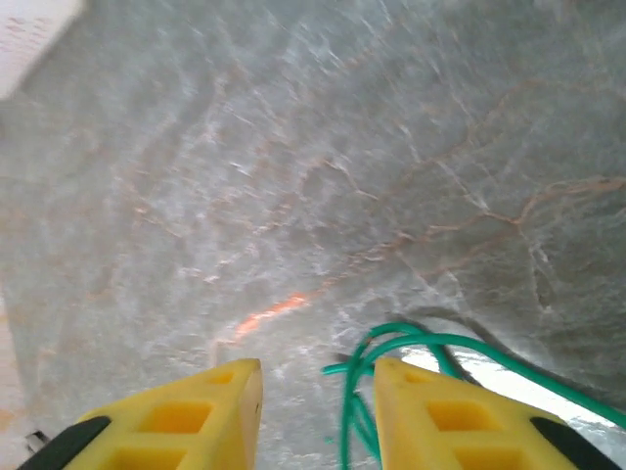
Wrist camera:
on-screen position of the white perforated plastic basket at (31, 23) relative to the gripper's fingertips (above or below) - above
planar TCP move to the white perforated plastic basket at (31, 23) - 164mm left, 84mm up
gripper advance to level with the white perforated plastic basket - 180mm
